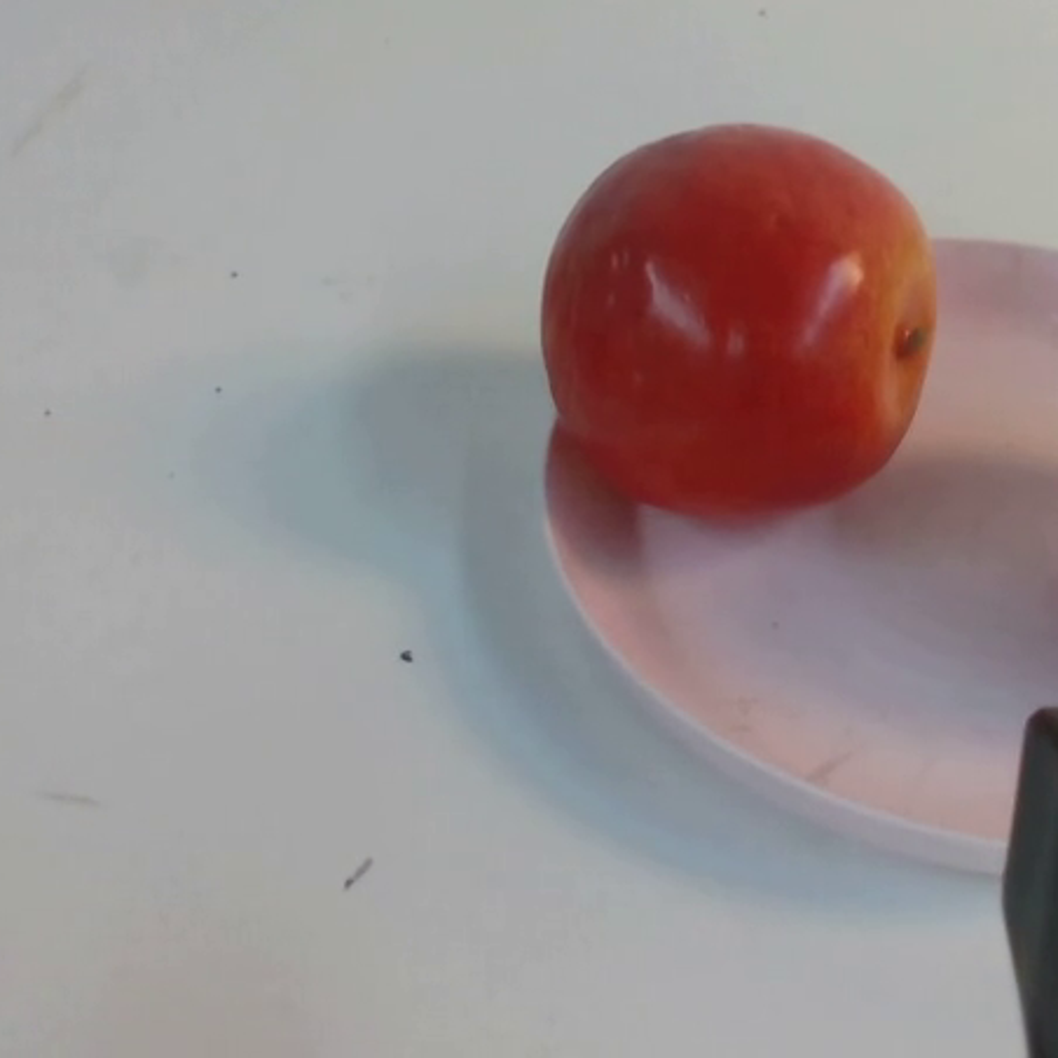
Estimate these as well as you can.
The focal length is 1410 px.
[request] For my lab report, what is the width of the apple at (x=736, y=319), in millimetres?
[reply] About 78 millimetres
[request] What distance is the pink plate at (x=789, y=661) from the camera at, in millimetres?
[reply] About 275 millimetres
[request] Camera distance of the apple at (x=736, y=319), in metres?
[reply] About 0.250 metres
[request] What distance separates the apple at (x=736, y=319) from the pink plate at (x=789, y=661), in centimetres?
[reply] About 6.9 centimetres
